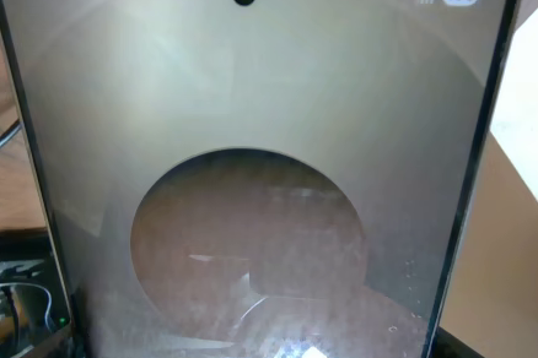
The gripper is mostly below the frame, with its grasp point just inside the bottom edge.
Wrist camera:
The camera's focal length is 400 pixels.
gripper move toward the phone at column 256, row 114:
0.00 m left, 0.06 m up, 0.00 m back.
